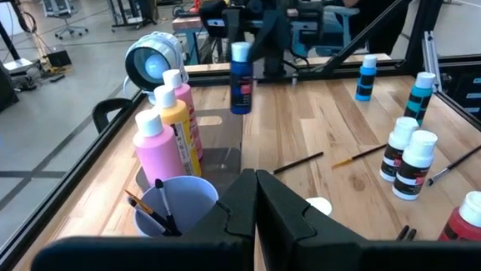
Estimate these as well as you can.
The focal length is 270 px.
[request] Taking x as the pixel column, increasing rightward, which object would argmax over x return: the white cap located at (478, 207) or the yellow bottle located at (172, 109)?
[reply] the white cap
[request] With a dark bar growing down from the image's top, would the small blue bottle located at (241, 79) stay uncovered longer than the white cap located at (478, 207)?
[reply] no
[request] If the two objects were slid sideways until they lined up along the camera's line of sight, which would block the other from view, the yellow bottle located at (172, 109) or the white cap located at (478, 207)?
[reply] the white cap
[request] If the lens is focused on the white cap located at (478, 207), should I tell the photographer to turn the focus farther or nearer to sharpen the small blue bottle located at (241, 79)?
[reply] farther
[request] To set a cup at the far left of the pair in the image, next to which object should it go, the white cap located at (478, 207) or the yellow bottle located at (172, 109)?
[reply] the yellow bottle
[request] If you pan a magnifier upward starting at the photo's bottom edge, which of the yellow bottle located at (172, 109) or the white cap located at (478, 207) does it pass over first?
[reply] the white cap
